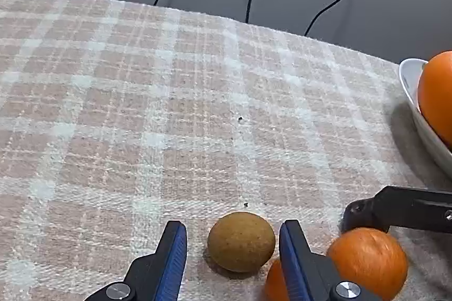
Considering only the image's vertical axis, the way the pink checked cloth at (x=56, y=123) lies from the small brown round fruit at (x=241, y=242) is up.
direction to move the small brown round fruit at (x=241, y=242) to reach the pink checked cloth at (x=56, y=123), left or right: left
